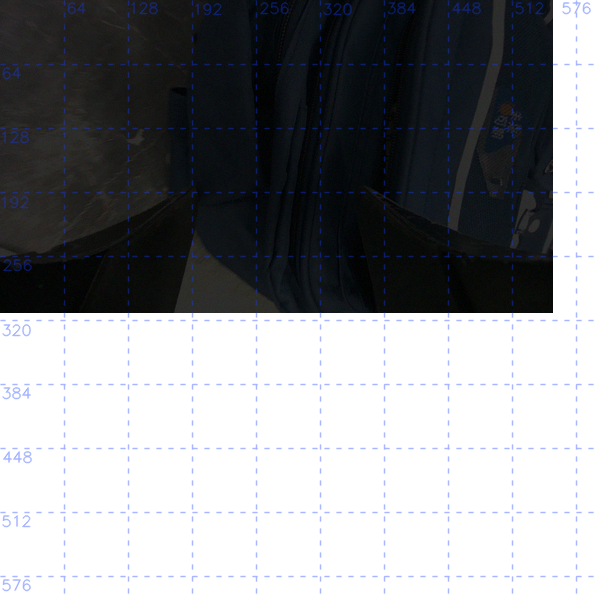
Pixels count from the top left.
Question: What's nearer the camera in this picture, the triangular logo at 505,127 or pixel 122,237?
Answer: Pixel 122,237

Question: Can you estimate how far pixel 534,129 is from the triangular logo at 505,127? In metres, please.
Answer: 0.038 m

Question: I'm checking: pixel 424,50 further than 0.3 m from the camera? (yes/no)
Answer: No

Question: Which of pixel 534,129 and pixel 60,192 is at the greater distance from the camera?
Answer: Pixel 534,129

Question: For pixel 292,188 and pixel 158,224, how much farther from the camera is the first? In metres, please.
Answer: 0.034 m

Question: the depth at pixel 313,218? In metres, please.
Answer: 0.135 m

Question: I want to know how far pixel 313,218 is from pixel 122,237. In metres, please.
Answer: 0.082 m

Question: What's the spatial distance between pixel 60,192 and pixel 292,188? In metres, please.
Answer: 0.135 m

